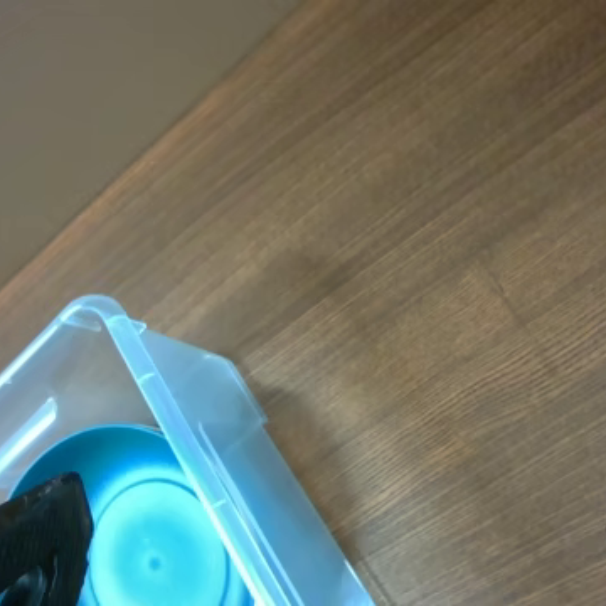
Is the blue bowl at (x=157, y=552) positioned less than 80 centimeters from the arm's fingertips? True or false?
true
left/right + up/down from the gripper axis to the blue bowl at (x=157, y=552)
14.6 centimeters left and 24.7 centimeters down
